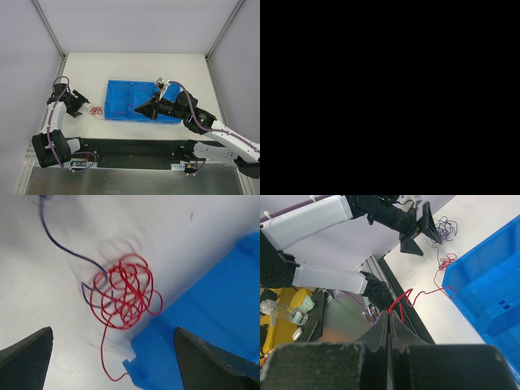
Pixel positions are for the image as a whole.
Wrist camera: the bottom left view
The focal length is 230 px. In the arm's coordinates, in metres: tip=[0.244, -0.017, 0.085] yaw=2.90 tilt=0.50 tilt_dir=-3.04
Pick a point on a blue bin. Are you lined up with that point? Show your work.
Blue bin: at (231, 307)
Spot straight below the gripper: (74, 273)
Error right in the image ≈ 0.148 m
Error up in the image ≈ -0.051 m
Image right, in the arm's axes = (cos(yaw), sin(yaw)) = (cos(2.90), sin(2.90)) = (-0.971, 0.239)
Image up, in the arm's axes = (-sin(yaw), cos(yaw)) = (-0.239, -0.971)
Move = error right * image right + error up * image up = 0.148 * (-0.971, 0.239) + (-0.051) * (-0.239, -0.971) = (-0.132, 0.085) m
New position = tip + move = (0.244, -0.017) + (-0.132, 0.085) = (0.112, 0.068) m
Distance to move = sqrt((-0.132)^2 + 0.085^2) = 0.157 m
Lined up (within 0.02 m)? 0.157 >= 0.02, so no
